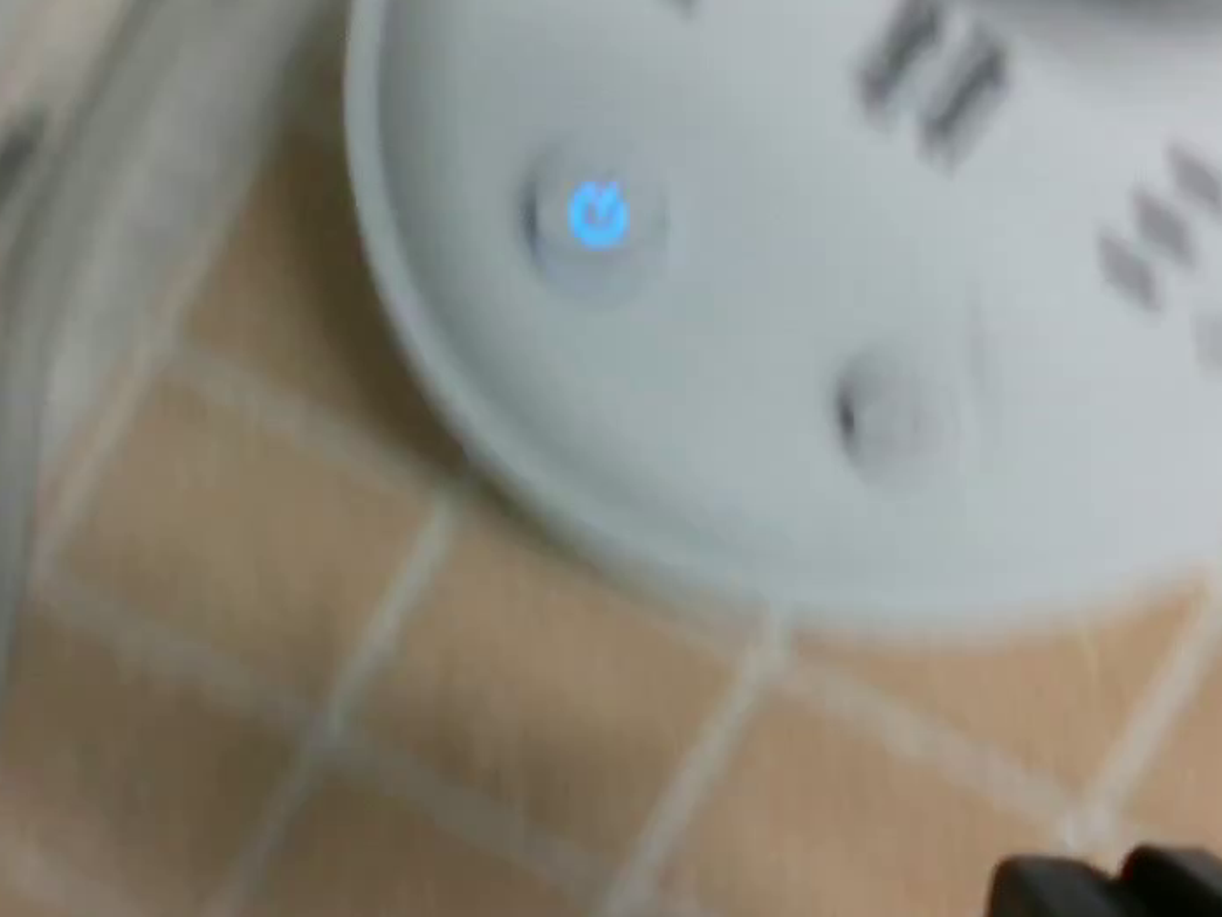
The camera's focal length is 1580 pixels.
(1) How much distance separates the camera from the small round blue-lit button at pixel (596, 196)? No need to be exact.
Solution: Depth: 7 inches.
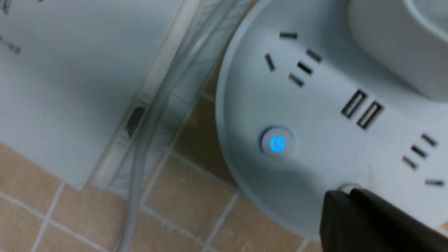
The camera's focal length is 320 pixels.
(2) How much distance separates the camera from the small round blue-lit button at pixel (277, 142)? No need to be exact.
Solution: Depth: 6 inches.
